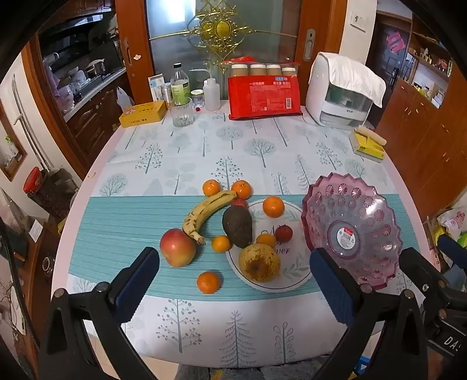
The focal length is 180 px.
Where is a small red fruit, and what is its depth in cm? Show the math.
Location: (282, 234)
Opposite edges: (274, 233), (292, 233)
Span in the image = 292 - 274 = 18 px
Physical span ≈ 3.6 cm
Distance = focal length × physical span / span in the image = 180 × 3.6 / 18 = 36.0 cm
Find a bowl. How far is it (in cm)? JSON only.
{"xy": [346, 218], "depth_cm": 37.3}
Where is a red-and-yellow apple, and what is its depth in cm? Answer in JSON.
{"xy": [177, 247], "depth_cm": 27.9}
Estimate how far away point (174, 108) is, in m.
0.524
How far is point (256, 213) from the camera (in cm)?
38.7
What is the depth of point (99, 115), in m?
1.170
